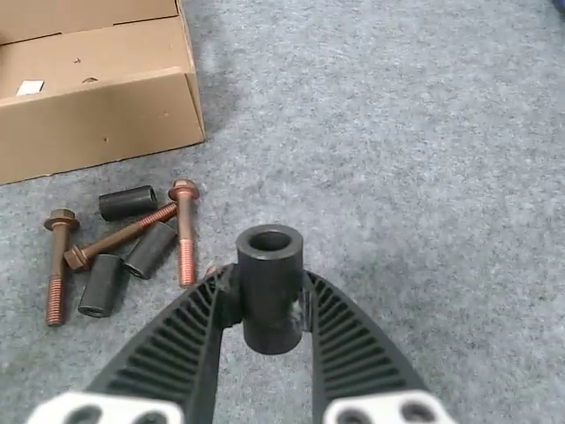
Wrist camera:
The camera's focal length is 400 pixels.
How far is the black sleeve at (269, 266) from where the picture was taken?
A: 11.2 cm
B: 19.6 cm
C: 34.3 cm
A
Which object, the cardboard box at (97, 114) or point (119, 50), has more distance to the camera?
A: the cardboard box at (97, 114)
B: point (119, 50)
B
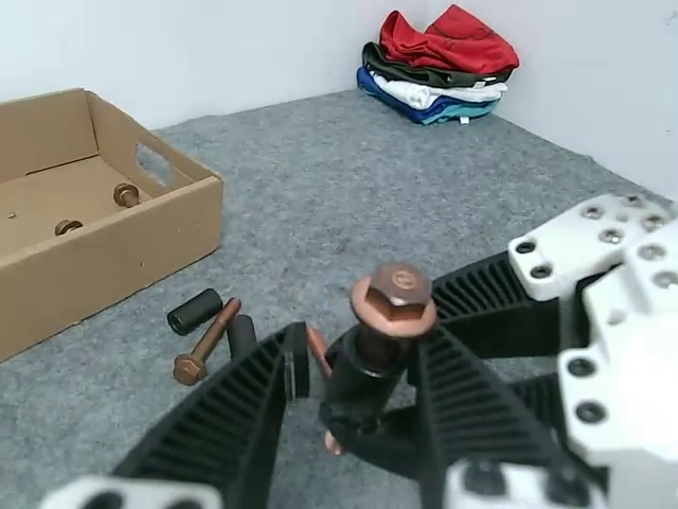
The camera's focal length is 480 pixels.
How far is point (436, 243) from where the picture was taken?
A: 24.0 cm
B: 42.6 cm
B
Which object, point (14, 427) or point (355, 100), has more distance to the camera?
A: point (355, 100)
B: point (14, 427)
A
